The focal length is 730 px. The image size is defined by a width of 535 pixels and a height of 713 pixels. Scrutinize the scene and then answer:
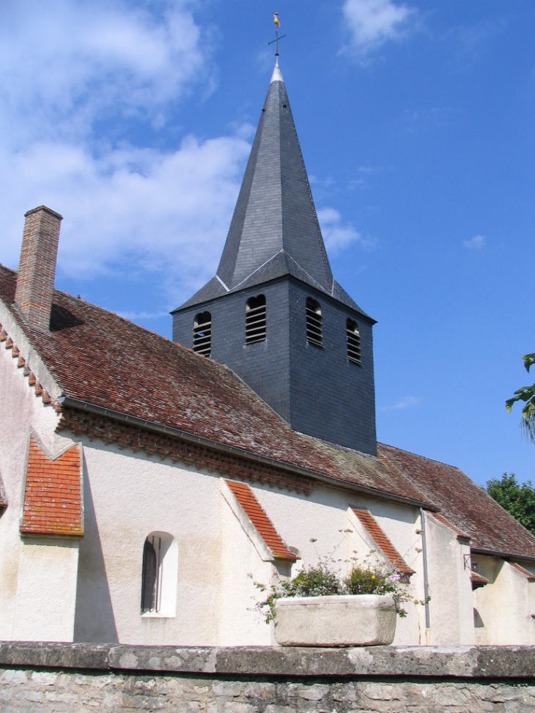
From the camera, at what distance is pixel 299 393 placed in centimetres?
1908

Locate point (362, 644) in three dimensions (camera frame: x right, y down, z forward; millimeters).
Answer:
(678, 2058, 5223)

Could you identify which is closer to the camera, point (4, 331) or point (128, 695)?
point (128, 695)

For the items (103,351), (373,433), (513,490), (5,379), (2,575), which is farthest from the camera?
(513,490)

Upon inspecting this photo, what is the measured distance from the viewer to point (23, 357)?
12086 mm

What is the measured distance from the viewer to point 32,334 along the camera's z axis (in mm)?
12820

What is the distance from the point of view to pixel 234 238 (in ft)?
74.9

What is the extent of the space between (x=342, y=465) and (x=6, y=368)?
29.3 feet

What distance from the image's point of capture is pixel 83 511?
10883 millimetres

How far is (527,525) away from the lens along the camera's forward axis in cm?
3186

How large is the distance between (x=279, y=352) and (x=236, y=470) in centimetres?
567

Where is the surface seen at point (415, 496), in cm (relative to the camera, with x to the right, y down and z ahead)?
(402, 381, 1991)

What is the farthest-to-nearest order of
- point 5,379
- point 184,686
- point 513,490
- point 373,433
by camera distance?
point 513,490 → point 373,433 → point 5,379 → point 184,686

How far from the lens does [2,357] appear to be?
12461mm

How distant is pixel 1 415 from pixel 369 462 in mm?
11272

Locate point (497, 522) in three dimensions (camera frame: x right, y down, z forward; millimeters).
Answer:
(8184, 5907, 25953)

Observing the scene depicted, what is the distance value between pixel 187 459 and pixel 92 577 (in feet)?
9.57

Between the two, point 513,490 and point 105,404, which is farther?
point 513,490

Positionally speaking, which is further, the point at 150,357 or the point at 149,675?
the point at 150,357

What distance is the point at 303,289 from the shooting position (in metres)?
20.5

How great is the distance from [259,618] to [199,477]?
2715 millimetres

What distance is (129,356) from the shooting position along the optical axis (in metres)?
15.4

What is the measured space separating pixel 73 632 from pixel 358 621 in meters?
6.30
